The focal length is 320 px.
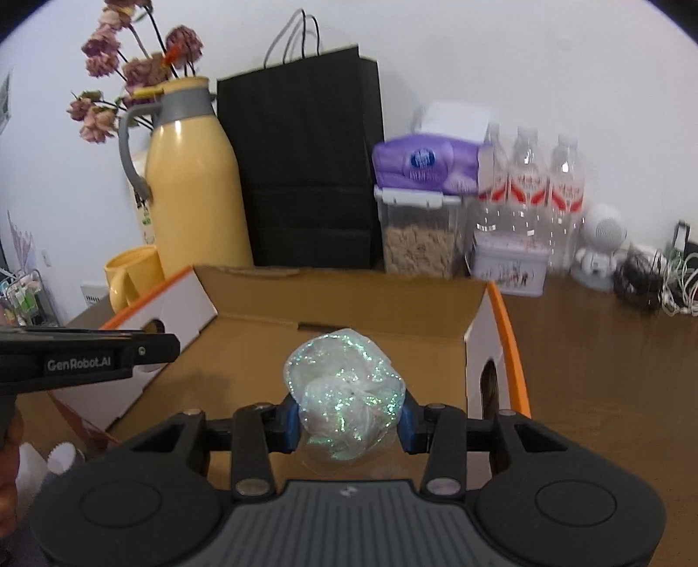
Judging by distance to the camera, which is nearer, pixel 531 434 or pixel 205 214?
pixel 531 434

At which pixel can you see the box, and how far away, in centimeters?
(341, 288), 31.4 centimeters

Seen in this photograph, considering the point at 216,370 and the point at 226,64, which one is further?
the point at 226,64

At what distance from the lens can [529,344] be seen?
0.998 ft

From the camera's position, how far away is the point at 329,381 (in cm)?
12.2

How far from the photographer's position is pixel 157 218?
1.185ft

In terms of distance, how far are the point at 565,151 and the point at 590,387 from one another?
1.149 ft

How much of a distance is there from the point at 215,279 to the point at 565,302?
17.78 inches

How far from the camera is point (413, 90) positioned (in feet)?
1.357

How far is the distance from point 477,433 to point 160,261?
460 mm

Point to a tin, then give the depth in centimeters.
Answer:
(510, 262), 38.0 centimeters

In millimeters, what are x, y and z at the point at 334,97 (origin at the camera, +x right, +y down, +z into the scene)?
(-21, -286, 357)

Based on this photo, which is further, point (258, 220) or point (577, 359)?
point (258, 220)

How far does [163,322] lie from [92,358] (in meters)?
0.218

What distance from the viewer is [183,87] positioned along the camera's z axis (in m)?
0.298

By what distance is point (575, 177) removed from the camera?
14.41 inches

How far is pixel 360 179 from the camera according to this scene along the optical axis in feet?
1.332

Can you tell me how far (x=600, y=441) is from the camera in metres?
0.186

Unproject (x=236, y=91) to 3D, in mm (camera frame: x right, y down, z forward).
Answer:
(-179, -350, 398)
